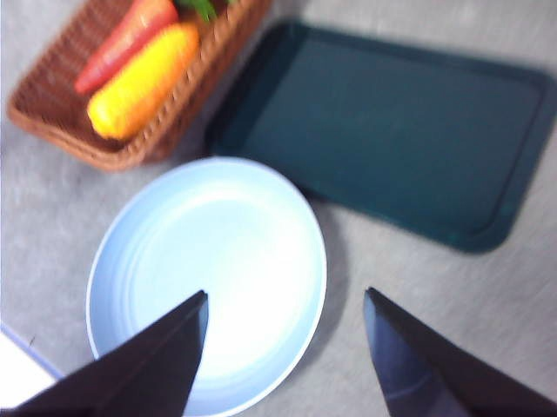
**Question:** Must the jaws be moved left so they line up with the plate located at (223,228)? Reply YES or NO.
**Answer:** YES.

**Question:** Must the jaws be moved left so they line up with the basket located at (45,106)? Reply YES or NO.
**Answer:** YES.

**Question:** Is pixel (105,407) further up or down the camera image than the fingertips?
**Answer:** Down.

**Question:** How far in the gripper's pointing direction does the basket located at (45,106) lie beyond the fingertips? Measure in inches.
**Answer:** About 12.3 in.

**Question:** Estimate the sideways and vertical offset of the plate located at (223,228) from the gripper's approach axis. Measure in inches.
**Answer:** Left: 2.1 in and down: 2.7 in.

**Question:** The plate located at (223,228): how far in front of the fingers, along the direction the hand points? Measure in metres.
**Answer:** About 0.206 m.

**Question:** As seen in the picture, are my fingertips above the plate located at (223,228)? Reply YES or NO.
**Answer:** NO.

